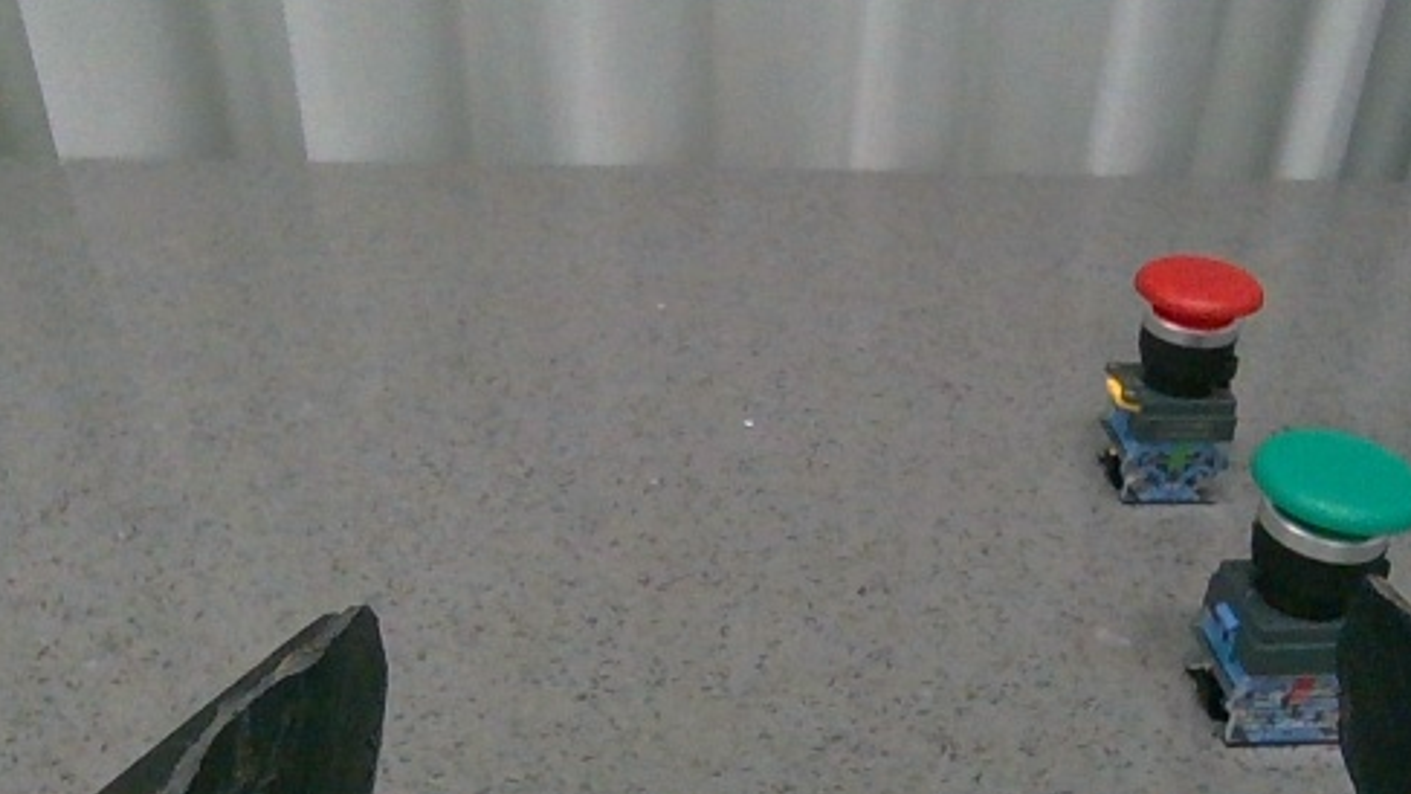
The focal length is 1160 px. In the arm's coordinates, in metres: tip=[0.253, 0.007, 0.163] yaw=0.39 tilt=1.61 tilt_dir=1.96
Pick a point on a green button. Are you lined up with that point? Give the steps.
Green button: at (1302, 583)
Where the gripper would land if lowered vertically: below the image
Offset right in the image ≈ 0.130 m
Offset up in the image ≈ 0.143 m
Image right, in the arm's axes = (cos(yaw), sin(yaw)) = (cos(0.39), sin(0.39)) = (0.925, 0.380)
Image up, in the arm's axes = (-sin(yaw), cos(yaw)) = (-0.380, 0.925)
Move = offset right · image right + offset up · image up = 0.130 · (0.925, 0.380) + 0.143 · (-0.380, 0.925) = (0.066, 0.182) m
New position = tip + move = (0.253, 0.007) + (0.066, 0.182) = (0.319, 0.189) m
Distance to move = √(0.066² + 0.182²) = 0.194 m
Lined up (within 0.02 m)? 0.194 ≥ 0.02, so no
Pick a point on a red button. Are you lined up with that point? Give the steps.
Red button: at (1180, 378)
Where the gripper would land if lowered vertically: below the image
Offset right in the image ≈ 0.136 m
Offset up in the image ≈ 0.250 m
Image right, in the arm's axes = (cos(yaw), sin(yaw)) = (cos(0.39), sin(0.39)) = (0.925, 0.380)
Image up, in the arm's axes = (-sin(yaw), cos(yaw)) = (-0.380, 0.925)
Move = offset right · image right + offset up · image up = 0.136 · (0.925, 0.380) + 0.250 · (-0.380, 0.925) = (0.031, 0.283) m
New position = tip + move = (0.253, 0.007) + (0.031, 0.283) = (0.284, 0.290) m
Distance to move = √(0.031² + 0.283²) = 0.285 m
Lined up (within 0.02 m)? 0.285 ≥ 0.02, so no
